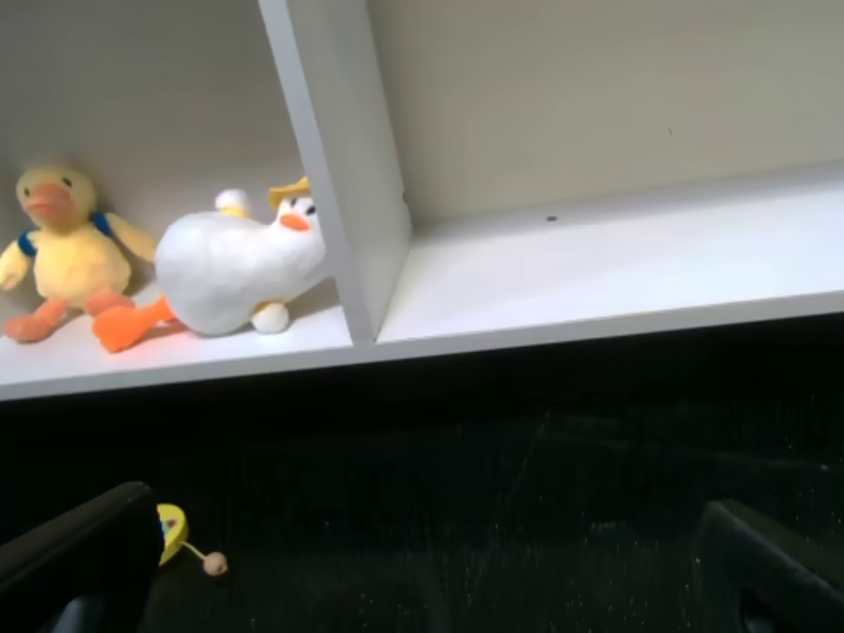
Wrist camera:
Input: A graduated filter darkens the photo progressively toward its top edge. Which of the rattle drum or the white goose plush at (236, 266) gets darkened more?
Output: the white goose plush
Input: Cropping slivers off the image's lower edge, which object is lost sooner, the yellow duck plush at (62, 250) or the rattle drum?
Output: the rattle drum
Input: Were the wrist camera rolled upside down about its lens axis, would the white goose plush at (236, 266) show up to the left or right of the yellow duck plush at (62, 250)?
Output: left
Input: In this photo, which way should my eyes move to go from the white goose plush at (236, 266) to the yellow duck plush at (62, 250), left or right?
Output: left
